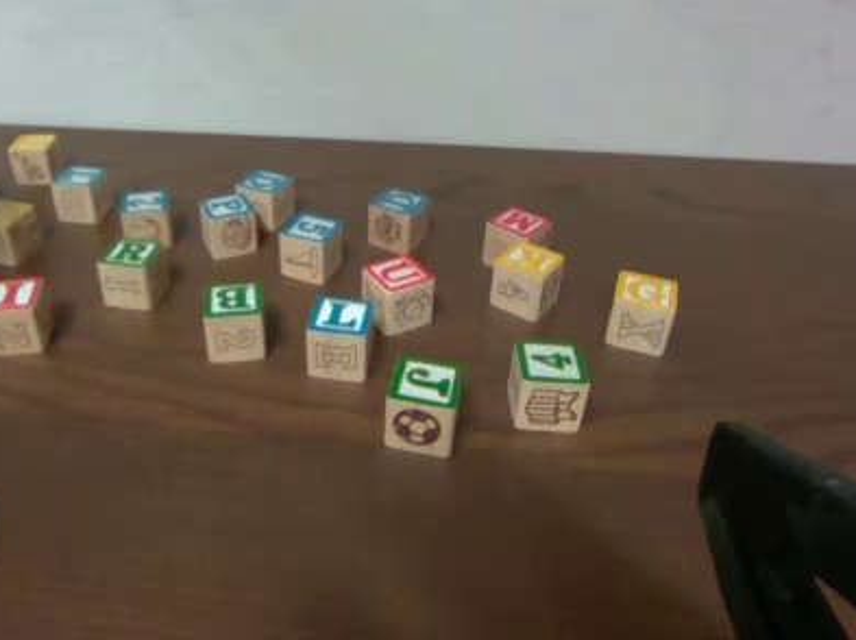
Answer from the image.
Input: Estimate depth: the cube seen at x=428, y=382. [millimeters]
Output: Depth: 316 mm.
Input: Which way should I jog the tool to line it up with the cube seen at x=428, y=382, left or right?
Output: For the cube seen at x=428, y=382, it's right.
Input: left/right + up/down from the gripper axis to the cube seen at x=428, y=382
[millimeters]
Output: It's 44 mm right and 116 mm down in the gripper's frame.
